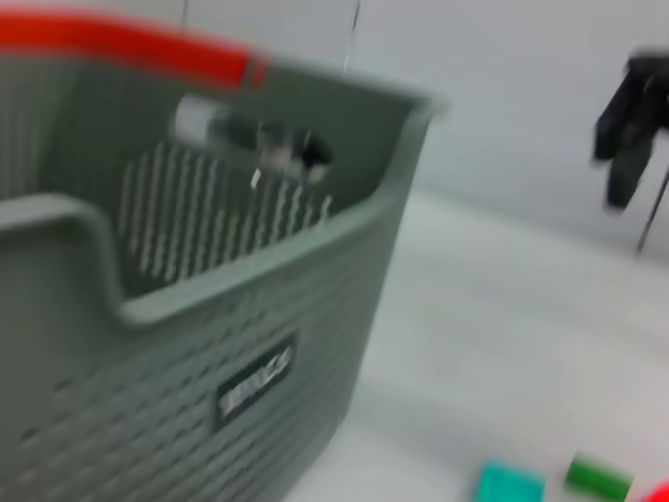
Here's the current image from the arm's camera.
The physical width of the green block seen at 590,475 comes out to 18 millimetres.
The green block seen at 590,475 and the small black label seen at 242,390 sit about 248 millimetres from each other.
